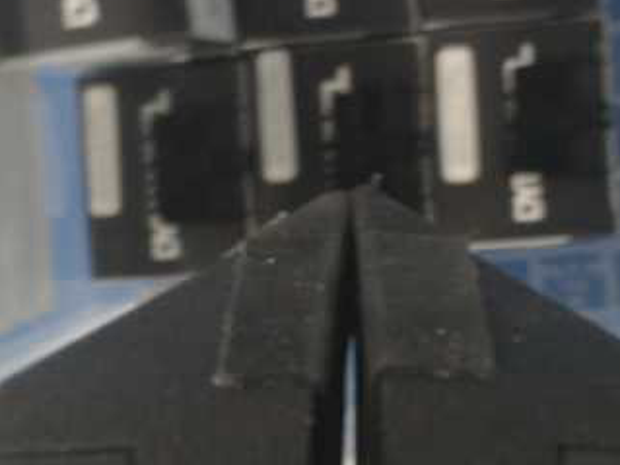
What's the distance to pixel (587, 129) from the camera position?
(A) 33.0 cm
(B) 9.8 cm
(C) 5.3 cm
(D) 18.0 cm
A

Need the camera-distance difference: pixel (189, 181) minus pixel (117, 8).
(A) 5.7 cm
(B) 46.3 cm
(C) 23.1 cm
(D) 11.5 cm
A

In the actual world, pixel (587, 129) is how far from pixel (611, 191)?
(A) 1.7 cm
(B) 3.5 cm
A

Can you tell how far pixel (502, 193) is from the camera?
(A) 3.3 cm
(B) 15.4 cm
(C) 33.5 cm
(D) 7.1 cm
C

